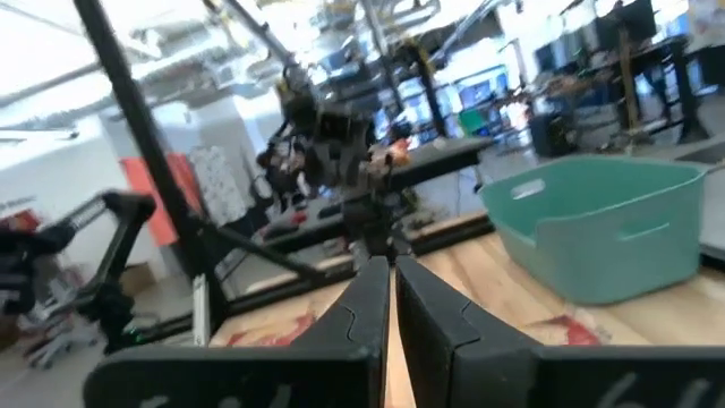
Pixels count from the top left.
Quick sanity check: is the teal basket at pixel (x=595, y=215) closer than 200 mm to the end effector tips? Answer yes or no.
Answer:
no
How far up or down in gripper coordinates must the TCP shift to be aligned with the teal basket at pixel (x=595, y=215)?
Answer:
down 86 mm
